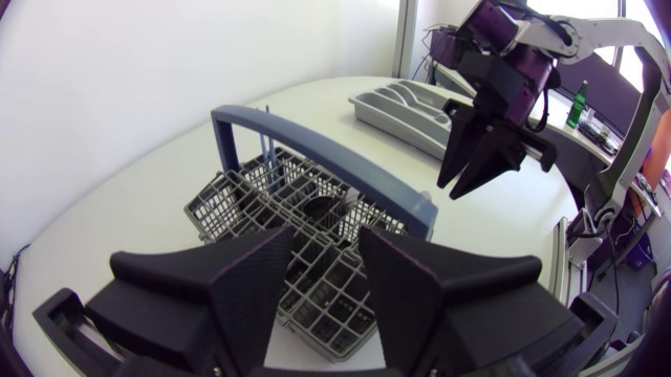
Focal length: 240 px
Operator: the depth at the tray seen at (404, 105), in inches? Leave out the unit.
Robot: 22.3
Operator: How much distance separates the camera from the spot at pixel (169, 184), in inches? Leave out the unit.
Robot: 16.5
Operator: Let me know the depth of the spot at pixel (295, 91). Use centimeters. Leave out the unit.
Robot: 76.8
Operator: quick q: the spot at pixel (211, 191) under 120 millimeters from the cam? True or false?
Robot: false
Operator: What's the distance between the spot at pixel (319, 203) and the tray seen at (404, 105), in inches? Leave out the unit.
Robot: 17.2
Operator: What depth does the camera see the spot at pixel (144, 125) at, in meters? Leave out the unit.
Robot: 0.482
